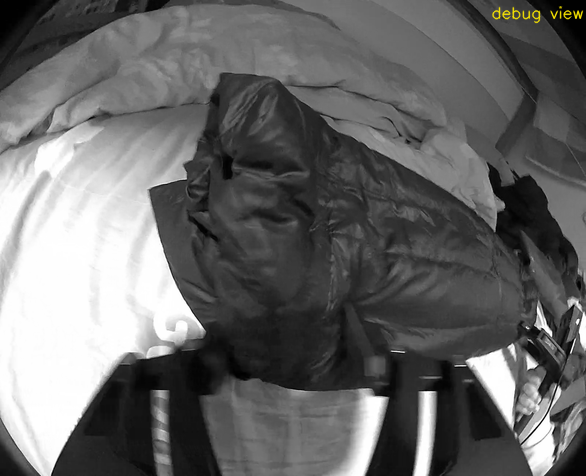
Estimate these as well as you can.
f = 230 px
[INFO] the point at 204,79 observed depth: 12.5 inches
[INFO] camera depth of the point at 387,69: 19.7 inches
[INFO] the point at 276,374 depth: 4.0 inches
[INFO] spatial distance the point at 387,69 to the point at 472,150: 15.0 inches
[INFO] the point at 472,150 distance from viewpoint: 20.4 inches
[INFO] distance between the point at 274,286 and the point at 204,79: 16.6 inches
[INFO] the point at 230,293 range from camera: 4.6 inches
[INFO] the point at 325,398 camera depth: 4.5 inches
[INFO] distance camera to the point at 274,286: 4.3 inches
